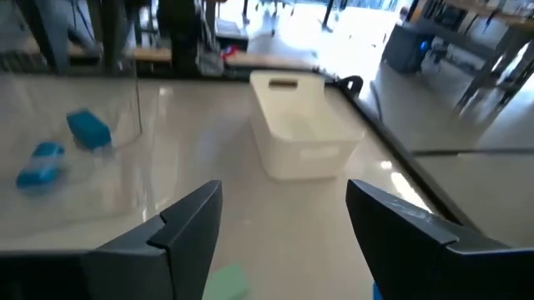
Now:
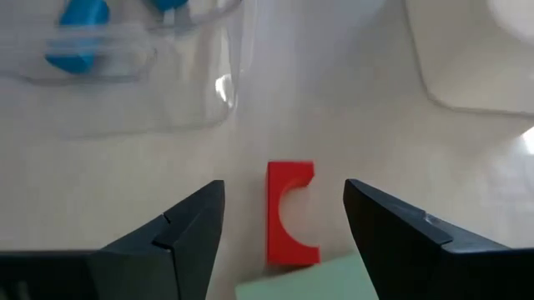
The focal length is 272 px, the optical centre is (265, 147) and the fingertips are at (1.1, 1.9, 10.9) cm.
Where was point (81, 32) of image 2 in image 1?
[47, 158]
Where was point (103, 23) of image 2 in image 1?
[61, 154]
